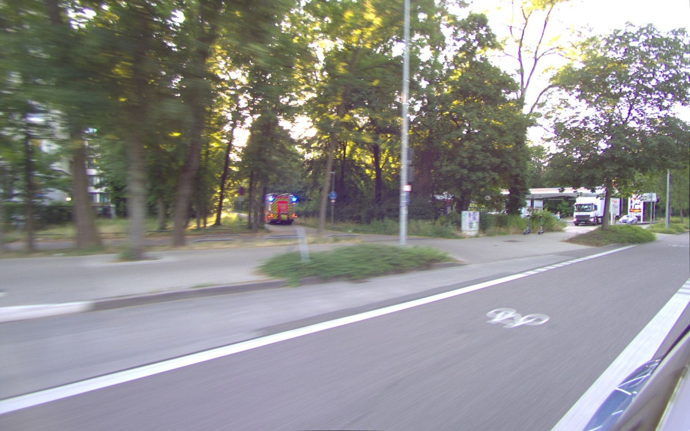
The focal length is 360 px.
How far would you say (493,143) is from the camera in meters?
20.4

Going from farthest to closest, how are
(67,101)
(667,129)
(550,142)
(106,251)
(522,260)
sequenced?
(550,142)
(667,129)
(522,260)
(106,251)
(67,101)

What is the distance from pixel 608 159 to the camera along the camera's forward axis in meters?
17.7

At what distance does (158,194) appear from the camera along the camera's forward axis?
21995 mm

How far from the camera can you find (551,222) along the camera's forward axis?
86.5 feet

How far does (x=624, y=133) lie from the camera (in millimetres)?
16264

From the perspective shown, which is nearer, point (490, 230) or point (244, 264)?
point (244, 264)

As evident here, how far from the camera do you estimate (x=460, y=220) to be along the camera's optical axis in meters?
21.5

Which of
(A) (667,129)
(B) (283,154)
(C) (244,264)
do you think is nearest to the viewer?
(C) (244,264)

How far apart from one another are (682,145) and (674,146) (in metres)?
0.65

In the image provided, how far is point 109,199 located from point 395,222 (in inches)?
1304

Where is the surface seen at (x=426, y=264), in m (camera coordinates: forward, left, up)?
(10.23, -2.45, -1.46)

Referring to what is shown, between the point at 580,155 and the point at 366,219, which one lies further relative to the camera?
the point at 366,219

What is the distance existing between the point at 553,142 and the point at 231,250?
19570 millimetres

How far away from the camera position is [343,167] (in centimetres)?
3682

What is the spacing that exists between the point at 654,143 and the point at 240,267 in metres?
18.9

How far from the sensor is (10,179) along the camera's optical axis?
927 inches

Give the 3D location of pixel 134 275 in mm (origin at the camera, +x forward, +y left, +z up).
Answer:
(7399, 4267, -1276)

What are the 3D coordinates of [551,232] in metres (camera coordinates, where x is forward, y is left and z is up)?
(23.45, -13.88, -1.35)

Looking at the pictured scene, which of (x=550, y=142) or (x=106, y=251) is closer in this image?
(x=106, y=251)

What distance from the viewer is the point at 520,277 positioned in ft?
28.0

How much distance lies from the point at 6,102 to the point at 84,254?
4066 millimetres

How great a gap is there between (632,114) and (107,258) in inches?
984
